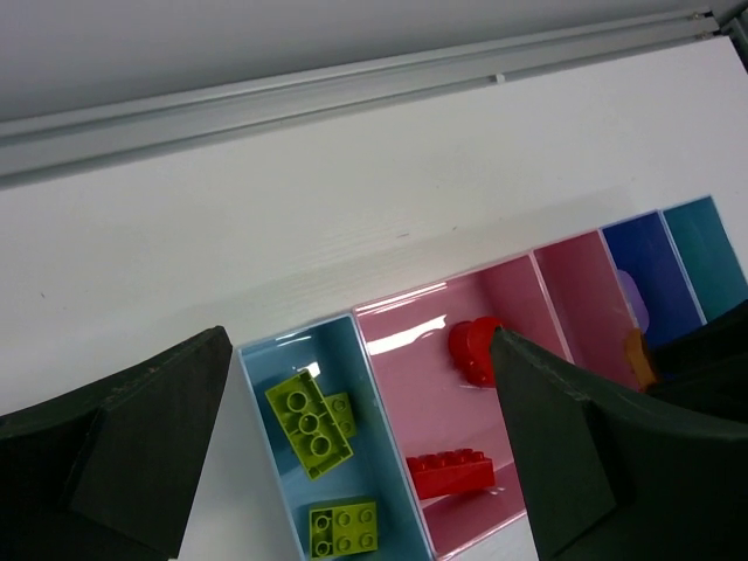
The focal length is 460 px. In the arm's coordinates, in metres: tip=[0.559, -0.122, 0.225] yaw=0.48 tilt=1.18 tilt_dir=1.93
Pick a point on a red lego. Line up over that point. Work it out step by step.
Red lego: at (463, 470)
Spot straight below the gripper: (294, 378)
Offset right in the picture ≈ 0.127 m
Offset up in the picture ≈ -0.063 m
Picture right, in the arm's axes = (cos(yaw), sin(yaw)) = (cos(0.48), sin(0.48)) = (0.887, 0.462)
Picture up, in the arm's axes = (-sin(yaw), cos(yaw)) = (-0.462, 0.887)
Move = offset right × picture right + offset up × picture up = 0.127 × (0.887, 0.462) + (-0.063) × (-0.462, 0.887) = (0.142, 0.003) m
New position = tip + move = (0.559, -0.122) + (0.142, 0.003) = (0.701, -0.119) m
Distance to move = √(0.142² + 0.003²) = 0.142 m
Lined up to begin with (within 0.02 m)? 0.142 ≥ 0.02, so no
